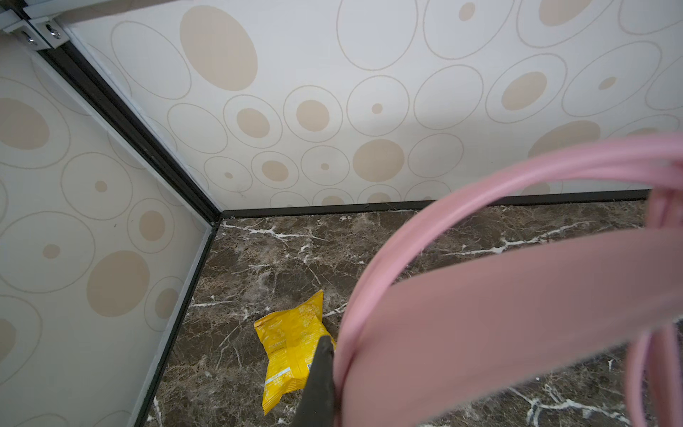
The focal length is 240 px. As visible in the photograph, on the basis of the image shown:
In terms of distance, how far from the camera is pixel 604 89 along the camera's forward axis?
35.7cm

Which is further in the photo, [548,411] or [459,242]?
[459,242]

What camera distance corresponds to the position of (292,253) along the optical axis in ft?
1.680

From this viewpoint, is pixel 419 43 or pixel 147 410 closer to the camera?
pixel 419 43

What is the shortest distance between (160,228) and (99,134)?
0.189 metres

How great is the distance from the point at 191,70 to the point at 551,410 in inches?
26.98

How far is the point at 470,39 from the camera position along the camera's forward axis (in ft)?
1.043

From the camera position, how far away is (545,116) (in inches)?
15.61

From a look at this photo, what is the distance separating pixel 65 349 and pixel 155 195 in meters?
0.268

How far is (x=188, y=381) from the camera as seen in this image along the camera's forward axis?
40.7 centimetres

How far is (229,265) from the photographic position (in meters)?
0.520

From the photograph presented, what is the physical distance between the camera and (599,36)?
307mm

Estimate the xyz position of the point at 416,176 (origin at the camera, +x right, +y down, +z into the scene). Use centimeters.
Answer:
(16.9, -7.4, 51.6)

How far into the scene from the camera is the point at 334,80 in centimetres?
37.1

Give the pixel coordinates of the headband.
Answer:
[517,332]

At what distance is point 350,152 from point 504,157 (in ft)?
0.983

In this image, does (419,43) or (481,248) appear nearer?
(419,43)

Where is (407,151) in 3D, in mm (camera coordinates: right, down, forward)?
(136, -113, 468)
